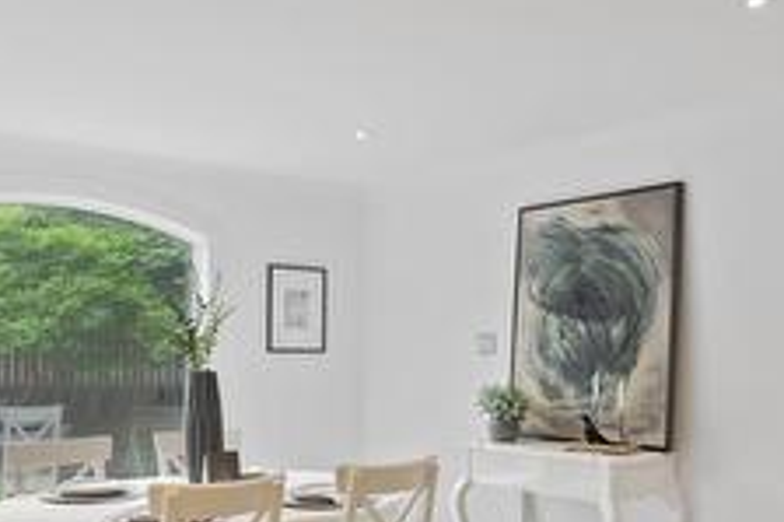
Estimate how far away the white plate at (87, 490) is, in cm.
329.2
